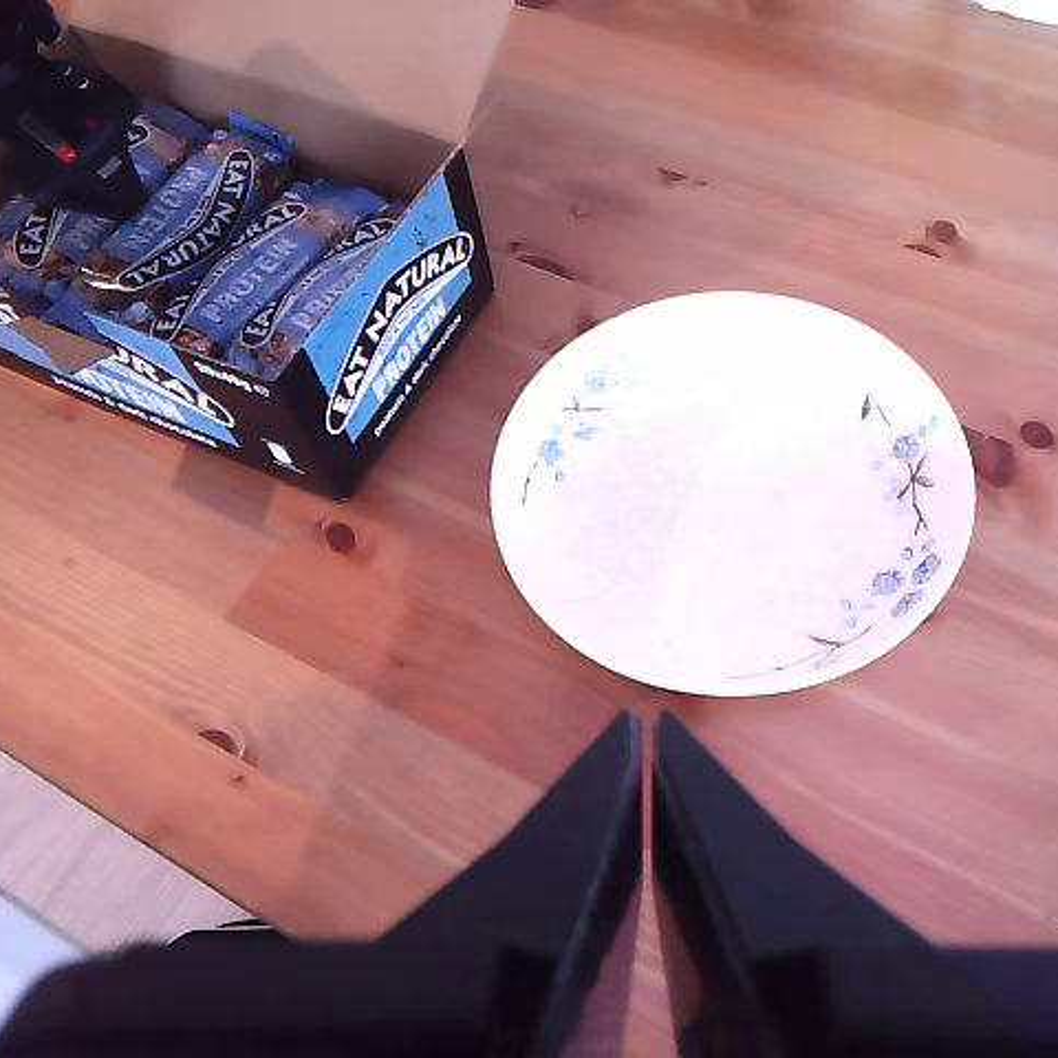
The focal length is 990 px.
| width of the white plate in scene (cm) | 19.2 |
| camera-to-white plate distance (cm) | 43.1 |
| spatial distance the white plate seen at (735, 494) to the box seen at (373, 82) (cm) | 24.3 |
